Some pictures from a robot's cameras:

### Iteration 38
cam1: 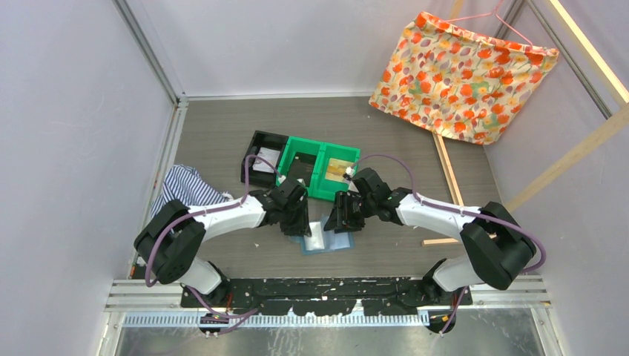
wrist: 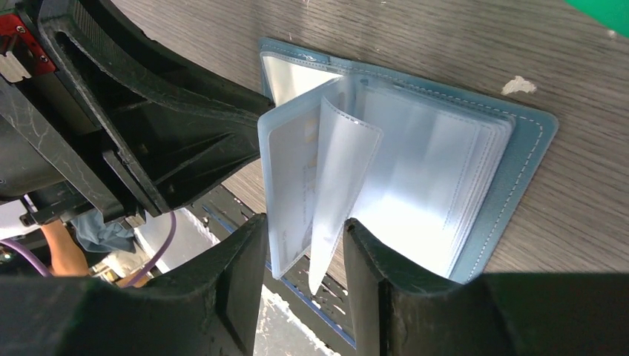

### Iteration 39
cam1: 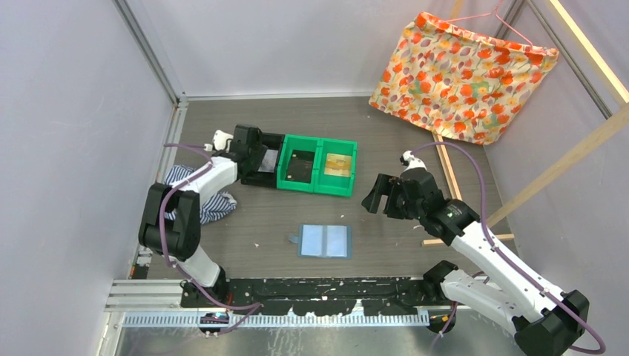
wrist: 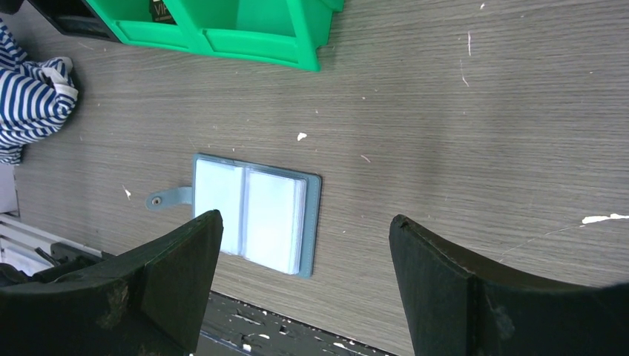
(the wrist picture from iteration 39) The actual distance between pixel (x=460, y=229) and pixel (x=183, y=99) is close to 31.2 centimeters.
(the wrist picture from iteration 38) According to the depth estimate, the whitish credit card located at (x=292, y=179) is 14.0 centimeters from the camera.
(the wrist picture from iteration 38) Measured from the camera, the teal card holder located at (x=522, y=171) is 12.2 centimeters away.
